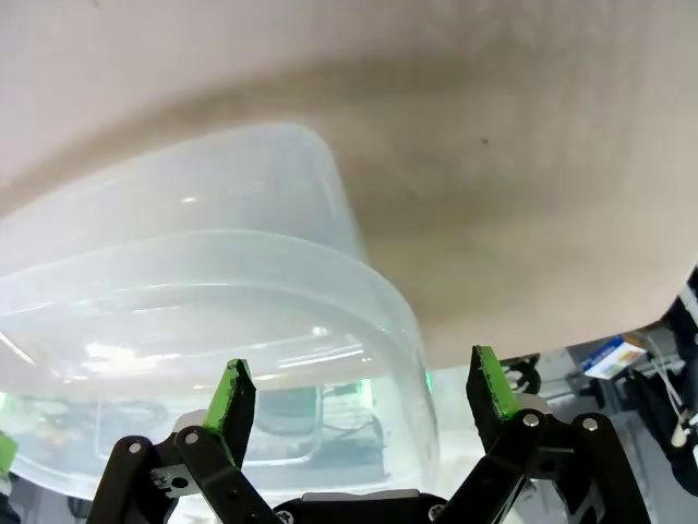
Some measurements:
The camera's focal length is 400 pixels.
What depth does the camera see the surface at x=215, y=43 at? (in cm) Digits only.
11.1
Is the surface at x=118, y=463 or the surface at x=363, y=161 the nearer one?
surface at x=118, y=463
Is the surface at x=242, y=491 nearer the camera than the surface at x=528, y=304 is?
Yep
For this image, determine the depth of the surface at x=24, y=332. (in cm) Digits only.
20.9
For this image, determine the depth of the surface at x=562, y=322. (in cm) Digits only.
23.9
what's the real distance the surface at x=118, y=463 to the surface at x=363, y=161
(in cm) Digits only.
13.2
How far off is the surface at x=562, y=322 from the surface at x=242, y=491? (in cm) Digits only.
23.4
